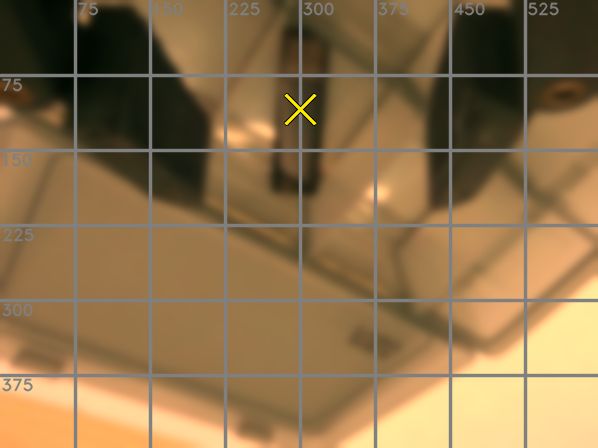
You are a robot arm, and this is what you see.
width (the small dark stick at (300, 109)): 16 millimeters
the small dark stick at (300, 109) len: 58 millimeters
